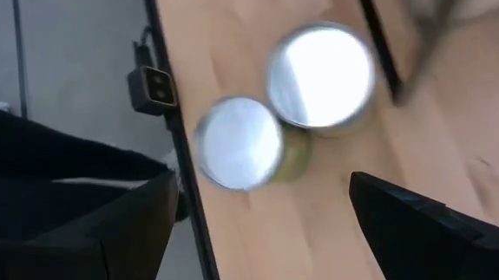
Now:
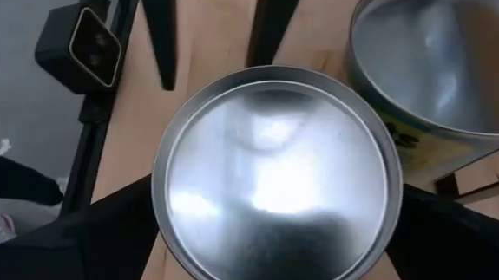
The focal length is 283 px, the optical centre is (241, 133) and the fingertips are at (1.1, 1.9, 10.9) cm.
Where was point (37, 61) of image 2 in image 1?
[135, 108]
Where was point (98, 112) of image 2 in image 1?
[176, 121]
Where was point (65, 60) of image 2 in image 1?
[148, 104]
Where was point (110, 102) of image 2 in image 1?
[179, 113]
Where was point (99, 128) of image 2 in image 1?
[180, 131]
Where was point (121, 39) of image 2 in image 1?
[166, 67]
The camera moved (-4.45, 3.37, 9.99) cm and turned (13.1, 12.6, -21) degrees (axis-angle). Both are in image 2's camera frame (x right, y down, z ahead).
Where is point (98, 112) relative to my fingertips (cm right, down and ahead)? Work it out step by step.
In image 1: (176, 121)
Lens distortion: small
Without the rotation = (176, 121) rotated by (-13.1, -12.6, 21) degrees = (104, 150)
Shift in y = 150 − 112 = 38 px
Pixels from centre = 150 − 133 = 17 px
Depth = (focal length × move down − pixels from centre × move ahead) / shift = (283 × 3.37 − 17 × 9.99) / 38 = (953.71 − 169.83) / 38 = 783.88 / 38 = 20.6 cm
Right of the camera = (x − centre x) × depth / focal length = (98 − 241) × 20.6 / 283 = -10.4 cm
Down from the camera = (y − centre y) × depth / focal length = (112 − 133) × 20.6 / 283 = -1.5 cm
Offset = (right, down, depth) − fingertips = (-10.4, -1.5, 20.6) − (1.1, 1.9, 10.9) = (-11.5, -3.4, 9.7) cm
Between the fingers? no
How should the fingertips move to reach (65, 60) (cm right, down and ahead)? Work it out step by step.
In image 1: (148, 104)
Lens distortion: small
Without the rotation = (148, 104) rotated by (-13.1, -12.6, 21) degrees = (82, 122)
Shift in y = 122 − 60 = 62 px
Pixels from centre = 122 − 133 = -11 px
Depth = (focal length × move down − pixels from centre × move ahead) / shift = (283 × 3.37 − (-11) × 9.99) / 62 = (953.71 − (-109.89)) / 62 = 1063.6 / 62 = 17.2 cm
Right of the camera ≈ -10.9 cm
Down from the camera ≈ -4.5 cm
Offset = (right, down, depth) − fingertips = (-10.9, -4.5, 17.2) − (1.1, 1.9, 10.9) = (-12.0, -6.4, 6.3) cm
Between the fingers? no
